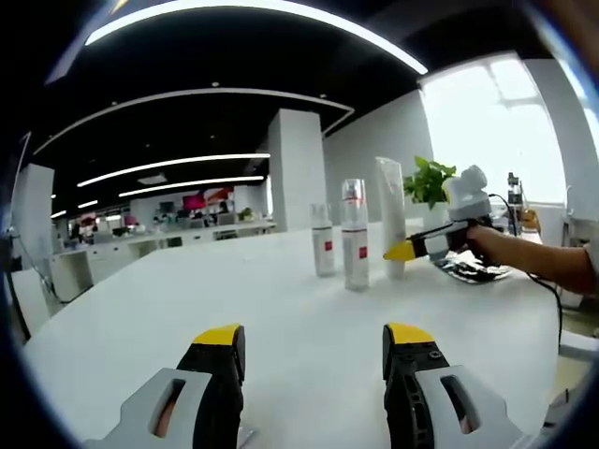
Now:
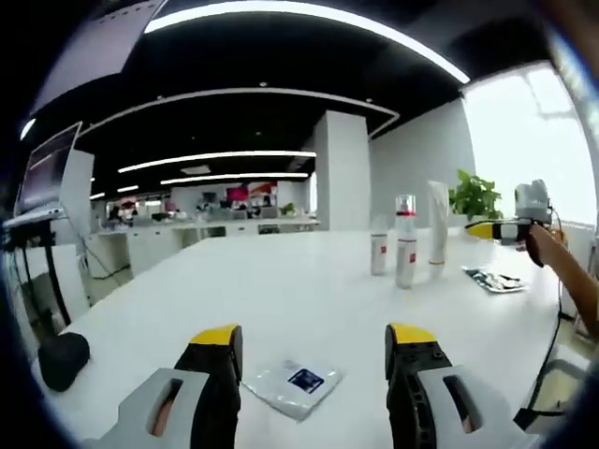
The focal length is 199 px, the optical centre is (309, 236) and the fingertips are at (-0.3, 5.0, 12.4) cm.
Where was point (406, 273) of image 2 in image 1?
[358, 272]
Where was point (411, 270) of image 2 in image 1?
[364, 268]
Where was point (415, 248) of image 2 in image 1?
[365, 240]
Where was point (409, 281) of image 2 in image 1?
[364, 280]
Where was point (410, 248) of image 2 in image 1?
[358, 240]
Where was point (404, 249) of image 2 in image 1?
[351, 241]
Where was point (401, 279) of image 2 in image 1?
[353, 279]
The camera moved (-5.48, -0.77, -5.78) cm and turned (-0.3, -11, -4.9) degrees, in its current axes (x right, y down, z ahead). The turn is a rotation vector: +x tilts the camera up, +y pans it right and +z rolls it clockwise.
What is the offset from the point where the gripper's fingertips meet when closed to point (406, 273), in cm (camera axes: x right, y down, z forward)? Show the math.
Same point in image 1: (358, 272)
Lens distortion: too large to triangulate
Depth ≈ 30.1 cm
Right of the camera ≈ 16.4 cm
Down from the camera ≈ 6.3 cm
Offset = (right, down, depth) - fingertips = (16.4, 6.3, 30.1) - (-0.3, 5.0, 12.4) = (16.7, 1.3, 17.7) cm
Between the fingers? no
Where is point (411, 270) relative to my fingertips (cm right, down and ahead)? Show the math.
Same point in image 1: (364, 268)
Lens distortion: small
Corrected for the turn = (364, 268) rotated by (0.3, 11, 4.9) degrees = (405, 276)
Parallax in x = 405 - 411 = -6 px, too small to triangulate
Depth ≈ 29.9 cm
Right of the camera ≈ 17.2 cm
Down from the camera ≈ 5.8 cm
Offset = (right, down, depth) - fingertips = (17.2, 5.8, 29.9) - (-0.3, 5.0, 12.4) = (17.5, 0.8, 17.5) cm
Between the fingers? no
